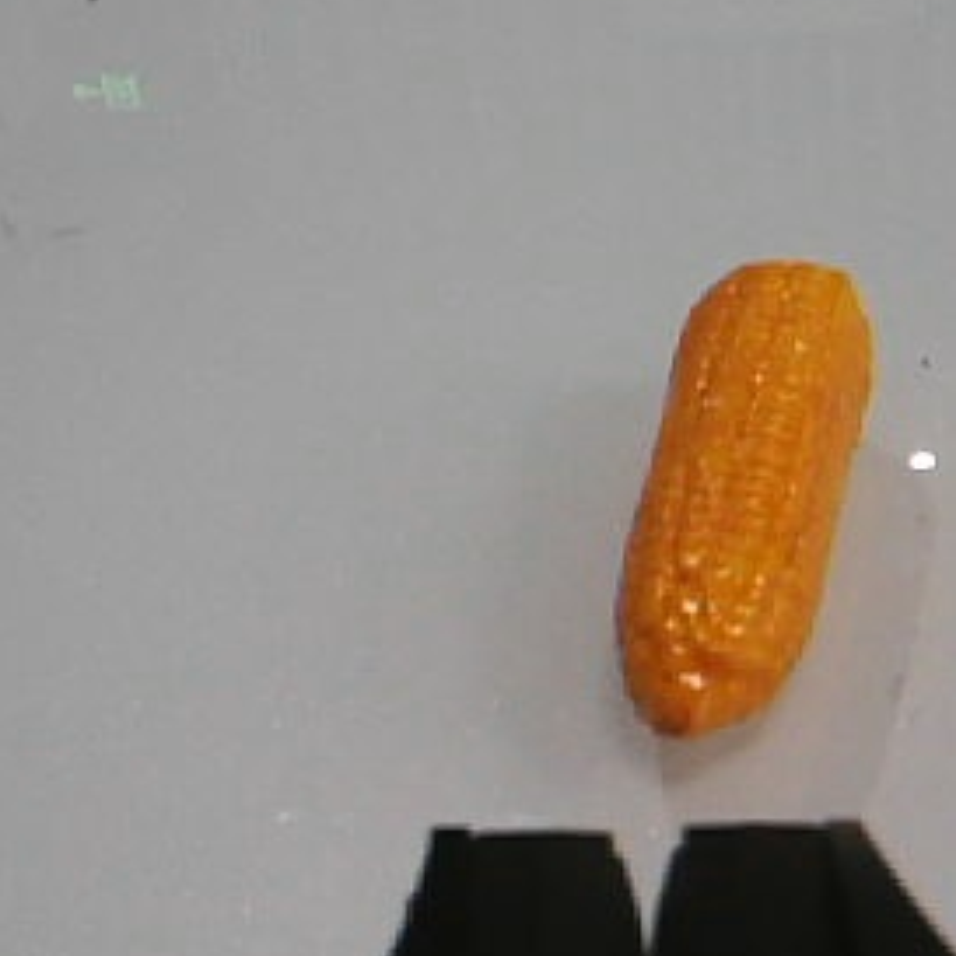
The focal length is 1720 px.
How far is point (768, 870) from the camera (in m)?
0.10
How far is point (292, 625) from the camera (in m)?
0.38
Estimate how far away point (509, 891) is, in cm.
10.0
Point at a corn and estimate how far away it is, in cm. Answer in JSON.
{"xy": [723, 583], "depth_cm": 32.2}
